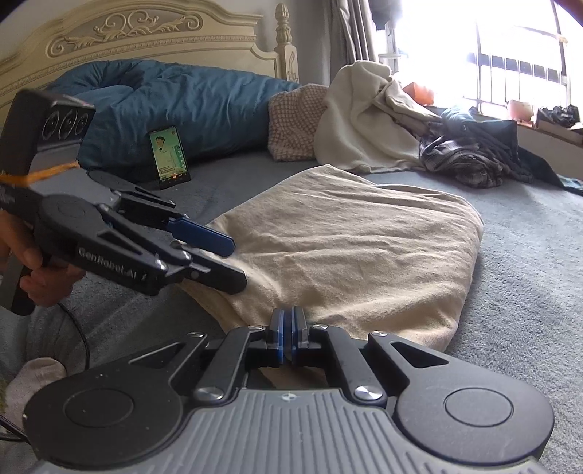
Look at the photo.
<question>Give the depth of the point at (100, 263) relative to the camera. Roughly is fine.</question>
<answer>Along the camera's viewing axis, the point at (100, 263) is 0.11 m out.</answer>
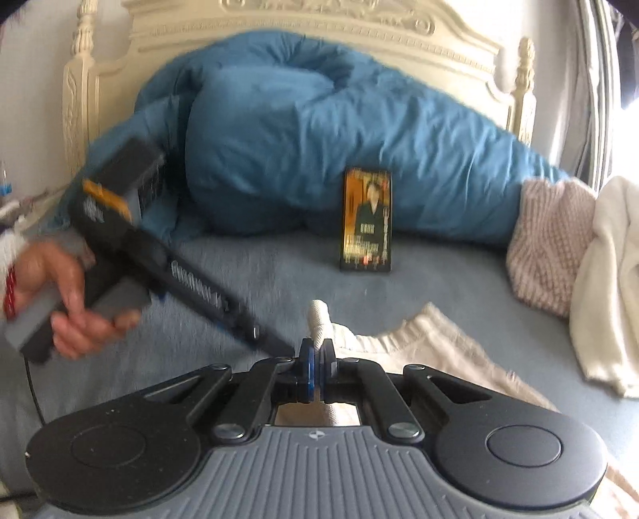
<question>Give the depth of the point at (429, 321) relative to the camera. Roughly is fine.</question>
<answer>Along the camera's viewing axis, the point at (429, 321) is 0.27 m out.</answer>
